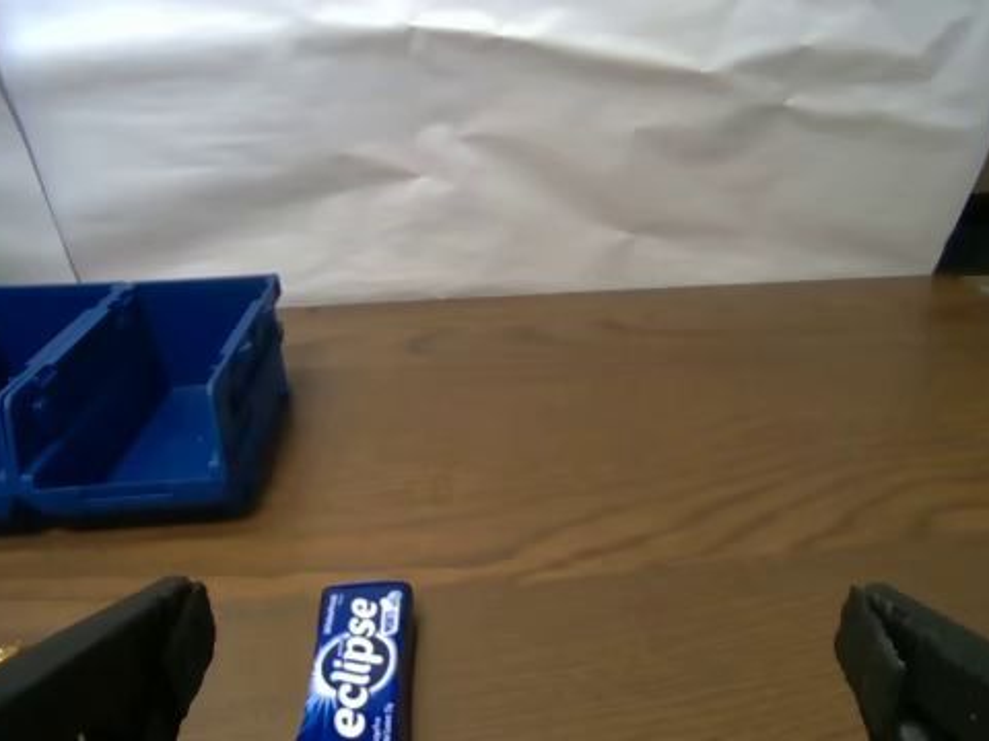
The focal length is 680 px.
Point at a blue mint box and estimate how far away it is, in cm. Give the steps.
Position in the image: (359, 688)
Opposite edges: (313, 659), (410, 663)
Apparent span = sqrt((410 - 313)^2 + (663 - 659)^2) = 97 px
Physical span: about 3.7 cm
Distance from the camera = focal length * physical span / apparent span = 680 * 3.7 / 97 = 25.9 cm
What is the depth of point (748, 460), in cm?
41.4
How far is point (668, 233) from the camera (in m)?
0.624
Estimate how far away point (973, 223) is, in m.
0.784
